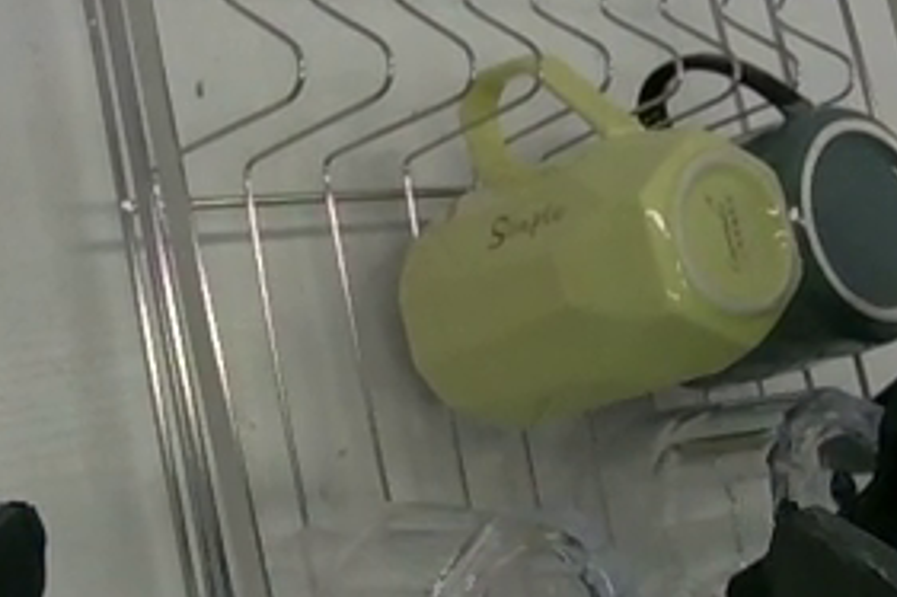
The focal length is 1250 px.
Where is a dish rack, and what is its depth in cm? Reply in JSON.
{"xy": [295, 11], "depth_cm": 45.4}
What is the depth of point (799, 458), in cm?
38.6
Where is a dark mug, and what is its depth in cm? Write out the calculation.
Location: (863, 196)
Opposite edges: (766, 71), (840, 355)
Span in pixels = √((840 - 766)² + (355 - 71)²) = 293 px
Real span ≈ 10.5 cm
Depth = focal length × real span / span in pixels = 1250 × 10.5 / 293 = 44.8 cm
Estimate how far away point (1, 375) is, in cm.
37.3
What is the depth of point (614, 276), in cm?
34.2
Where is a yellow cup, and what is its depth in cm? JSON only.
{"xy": [601, 276], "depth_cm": 34.4}
